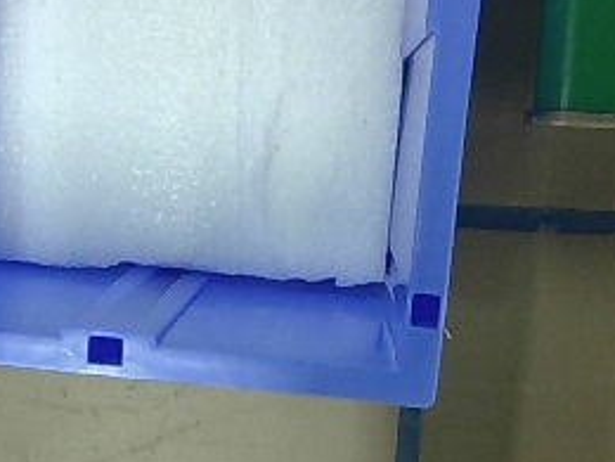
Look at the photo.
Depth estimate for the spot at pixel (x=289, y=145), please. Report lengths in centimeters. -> Approx. 42.2 cm
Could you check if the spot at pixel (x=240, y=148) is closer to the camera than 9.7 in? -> Nope
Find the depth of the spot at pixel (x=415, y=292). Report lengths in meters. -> Approx. 0.323 m
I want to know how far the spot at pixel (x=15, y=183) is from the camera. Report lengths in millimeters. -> Approx. 426 mm
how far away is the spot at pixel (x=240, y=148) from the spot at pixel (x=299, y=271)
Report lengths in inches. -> Approx. 2.1 in
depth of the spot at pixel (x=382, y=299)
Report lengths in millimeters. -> Approx. 424 mm
